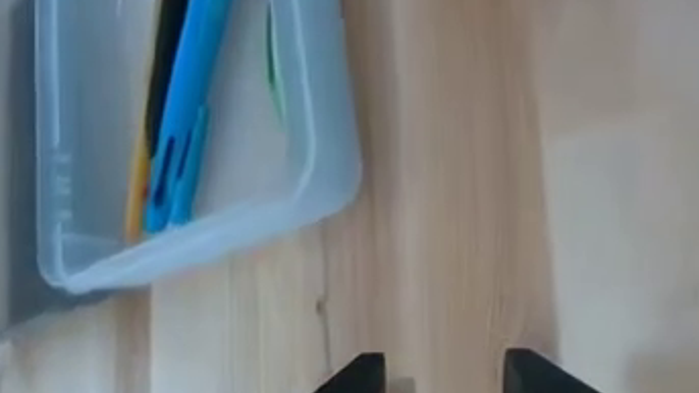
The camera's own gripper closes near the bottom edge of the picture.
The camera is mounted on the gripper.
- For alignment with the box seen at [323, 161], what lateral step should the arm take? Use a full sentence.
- The horizontal offset in the image from the tool tip to the box seen at [323, 161] is 2.8 cm to the left.
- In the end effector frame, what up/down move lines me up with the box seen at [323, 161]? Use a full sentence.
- In the gripper's frame, the box seen at [323, 161] sits relative to its pointing line, up or down, at 2.2 cm up.
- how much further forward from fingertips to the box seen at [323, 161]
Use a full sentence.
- Along where the gripper points, the separation between its tips and the box seen at [323, 161] is 8.0 cm.
